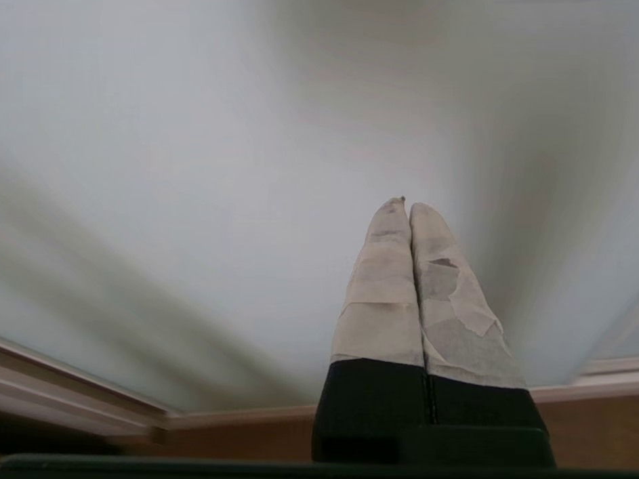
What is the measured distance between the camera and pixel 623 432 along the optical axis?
846 mm

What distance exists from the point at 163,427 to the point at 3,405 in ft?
1.08

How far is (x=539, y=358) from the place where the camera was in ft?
2.23

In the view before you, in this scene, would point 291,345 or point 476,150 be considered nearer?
point 476,150

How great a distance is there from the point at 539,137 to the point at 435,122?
81 millimetres

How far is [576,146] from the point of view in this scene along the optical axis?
0.31 meters

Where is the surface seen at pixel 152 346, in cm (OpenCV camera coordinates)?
(-22.5, 14.6, 62.3)

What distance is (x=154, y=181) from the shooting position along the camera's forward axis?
13.84 inches

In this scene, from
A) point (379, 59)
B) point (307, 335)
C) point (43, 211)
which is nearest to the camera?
point (379, 59)

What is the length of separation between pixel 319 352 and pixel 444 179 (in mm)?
390

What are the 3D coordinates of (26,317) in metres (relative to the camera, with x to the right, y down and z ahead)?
(-0.340, 0.091, 0.545)

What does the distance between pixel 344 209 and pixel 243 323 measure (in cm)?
25.7

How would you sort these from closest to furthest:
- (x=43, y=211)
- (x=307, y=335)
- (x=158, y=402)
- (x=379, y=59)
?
1. (x=379, y=59)
2. (x=43, y=211)
3. (x=307, y=335)
4. (x=158, y=402)

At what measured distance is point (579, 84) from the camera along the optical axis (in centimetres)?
26.8

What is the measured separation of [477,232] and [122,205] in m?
0.31

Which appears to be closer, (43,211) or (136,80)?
(136,80)

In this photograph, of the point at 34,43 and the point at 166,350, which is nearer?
the point at 34,43

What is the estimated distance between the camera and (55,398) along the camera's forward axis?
0.74m

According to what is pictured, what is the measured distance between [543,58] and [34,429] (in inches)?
39.35

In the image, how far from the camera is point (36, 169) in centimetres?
34.2

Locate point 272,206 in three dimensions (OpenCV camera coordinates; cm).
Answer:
(-3.8, -2.7, 37.4)

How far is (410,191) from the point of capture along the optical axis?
1.161 feet

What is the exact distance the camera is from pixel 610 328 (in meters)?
0.59
